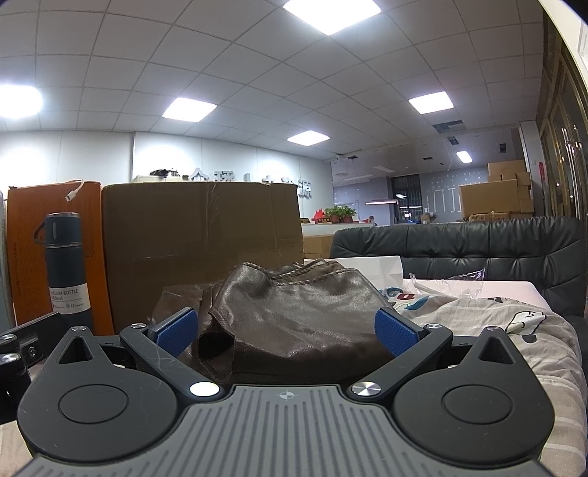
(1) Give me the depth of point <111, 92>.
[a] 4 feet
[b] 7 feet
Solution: [b]
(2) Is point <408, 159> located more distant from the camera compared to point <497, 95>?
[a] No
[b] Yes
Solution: [b]
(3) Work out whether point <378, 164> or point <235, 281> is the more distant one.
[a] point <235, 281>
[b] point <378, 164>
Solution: [b]
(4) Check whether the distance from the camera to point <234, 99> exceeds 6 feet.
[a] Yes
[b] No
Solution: [a]
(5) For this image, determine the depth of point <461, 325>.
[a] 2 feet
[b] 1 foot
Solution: [b]
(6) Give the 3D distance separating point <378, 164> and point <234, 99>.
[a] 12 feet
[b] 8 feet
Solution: [a]
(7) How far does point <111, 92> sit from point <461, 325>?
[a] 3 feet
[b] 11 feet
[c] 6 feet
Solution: [b]
